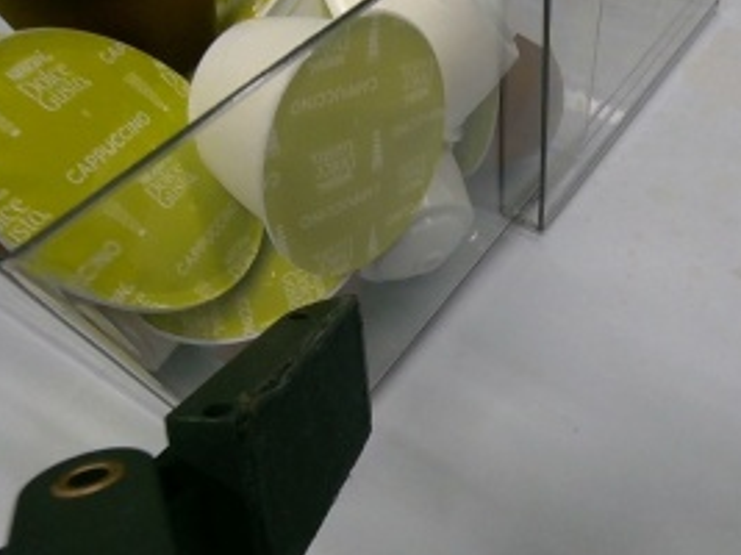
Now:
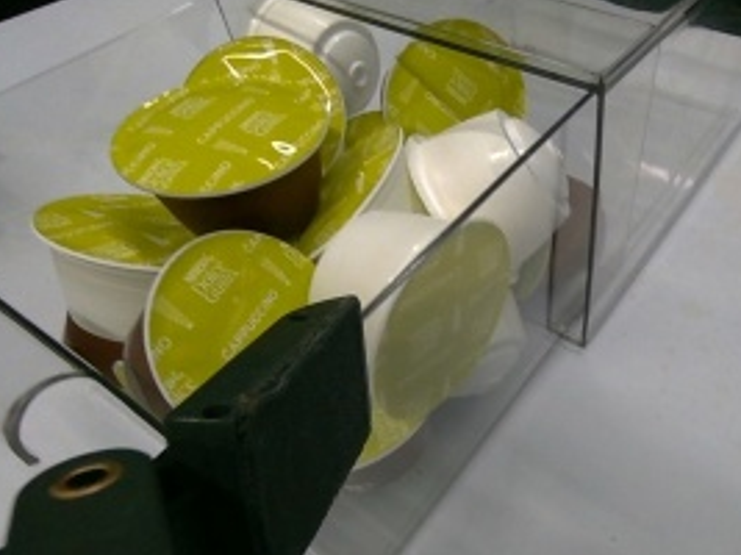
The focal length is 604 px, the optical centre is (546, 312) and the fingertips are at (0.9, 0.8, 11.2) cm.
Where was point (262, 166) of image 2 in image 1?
out of view
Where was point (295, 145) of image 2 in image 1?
out of view
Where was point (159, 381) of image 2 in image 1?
out of view
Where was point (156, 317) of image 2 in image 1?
out of view
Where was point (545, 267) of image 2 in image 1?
[493, 135]
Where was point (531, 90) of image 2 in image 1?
out of view
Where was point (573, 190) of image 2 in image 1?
[520, 43]
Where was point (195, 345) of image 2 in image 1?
[25, 159]
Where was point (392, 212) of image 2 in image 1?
[291, 17]
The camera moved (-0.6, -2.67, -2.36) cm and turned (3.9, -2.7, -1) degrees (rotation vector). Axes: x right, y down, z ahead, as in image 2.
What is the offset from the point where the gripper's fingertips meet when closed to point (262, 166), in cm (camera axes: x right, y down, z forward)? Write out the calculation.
Same point in image 1: out of view, so can't triangulate
Estimated depth ≈ 14.9 cm
Right of the camera = (x - centre x) · depth / focal length = (262 - 546) · 14.9 / 604 = -7.0 cm
Down from the camera = (y - centre y) · depth / focal length = (166 - 312) · 14.9 / 604 = -3.6 cm
From the fingertips = (right, down, depth) - fingertips = (-7.0, -3.6, 14.9) - (0.9, 0.8, 11.2) = (-7.9, -4.4, 3.7) cm
Would the fingertips close on that exact spot? no
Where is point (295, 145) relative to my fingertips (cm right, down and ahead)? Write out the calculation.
Same point in image 1: out of view, so can't triangulate
Estimated depth ≈ 15.4 cm
Right of the camera = (x - centre x) · depth / focal length = (295 - 546) · 15.4 / 604 = -6.4 cm
Down from the camera = (y - centre y) · depth / focal length = (145 - 312) · 15.4 / 604 = -4.3 cm
From the fingertips = (right, down, depth) - fingertips = (-6.4, -4.3, 15.4) - (0.9, 0.8, 11.2) = (-7.3, -5.1, 4.2) cm
Would the fingertips close on that exact spot? no
